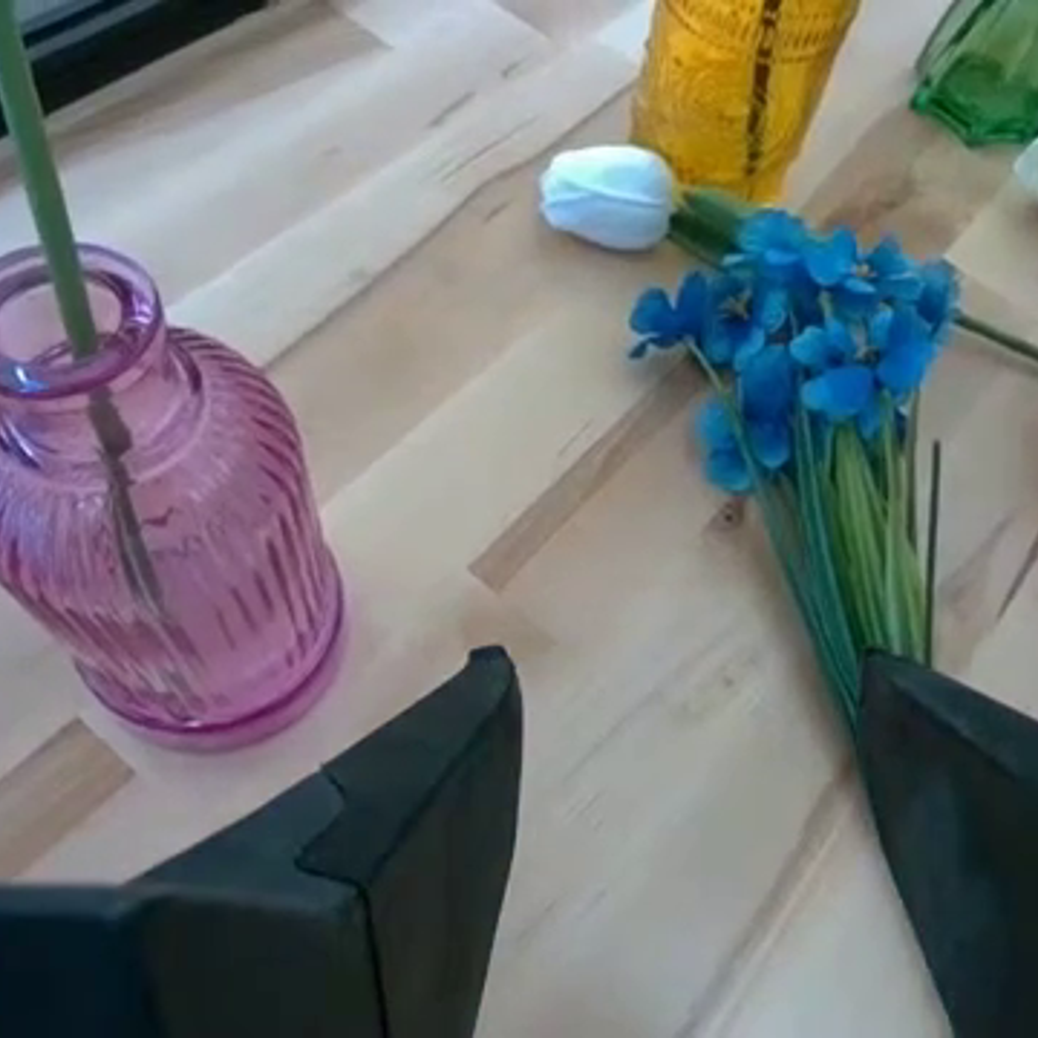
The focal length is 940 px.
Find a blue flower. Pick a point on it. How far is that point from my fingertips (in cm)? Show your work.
Where the fingertips would meet: pixel (697, 691), depth ≈ 11.0 cm
Blue flower: pixel (670, 321), depth ≈ 29.9 cm
Ahead = object depth − fingertip depth = 29.9 − 11.0 = 18.9 cm
Right of the fingertips ≈ 0.9 cm
Down from the fingertips ≈ -8.5 cm
Straight-line distance = √(ahead² + right² + down²) = √(18.9² + 0.9² + (-8.5)²) = 20.7 cm
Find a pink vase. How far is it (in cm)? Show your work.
Pixel: (131, 491)
Opposite edges: (15, 599), (266, 382)
Size in pixels = √((266 − 15)² + (599 − 382)²) = 332 px
True size ≈ 5.9 cm
Distance from the camera = focal length × true size / size in pixels = 940 × 5.9 / 332 = 16.7 cm
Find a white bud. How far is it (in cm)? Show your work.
Pixel: (606, 185)
Opposite edges: (540, 197), (673, 197)
Size in pixels = 673 − 540 = 133 px
True size ≈ 4.6 cm
Distance from the camera = focal length × true size / size in pixels = 940 × 4.6 / 133 = 32.5 cm
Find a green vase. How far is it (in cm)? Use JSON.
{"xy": [1001, 47], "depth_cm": 37.3}
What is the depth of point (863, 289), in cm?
27.6
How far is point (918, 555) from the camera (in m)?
0.28
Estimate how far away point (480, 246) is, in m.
0.33
